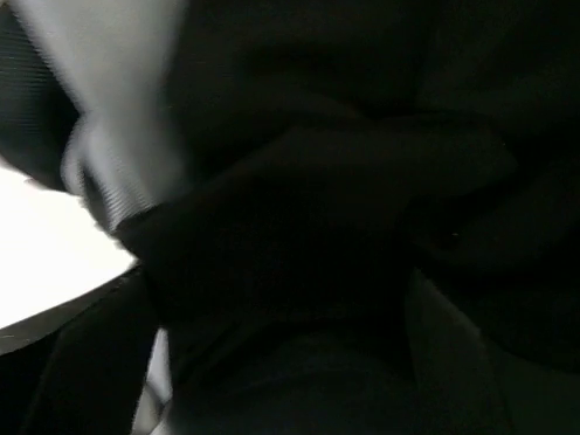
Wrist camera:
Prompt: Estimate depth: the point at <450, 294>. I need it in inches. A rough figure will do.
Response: 4 inches or so.

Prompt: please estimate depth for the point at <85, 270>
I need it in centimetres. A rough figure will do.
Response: I'd say 25 centimetres.

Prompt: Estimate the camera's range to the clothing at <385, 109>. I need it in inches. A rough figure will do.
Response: Approximately 5 inches.

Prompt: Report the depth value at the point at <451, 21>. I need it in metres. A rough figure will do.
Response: It's roughly 0.11 metres from the lens.

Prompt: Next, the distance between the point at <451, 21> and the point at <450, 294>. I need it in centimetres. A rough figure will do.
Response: I'd say 6 centimetres.

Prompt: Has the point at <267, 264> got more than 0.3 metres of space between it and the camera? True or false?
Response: False

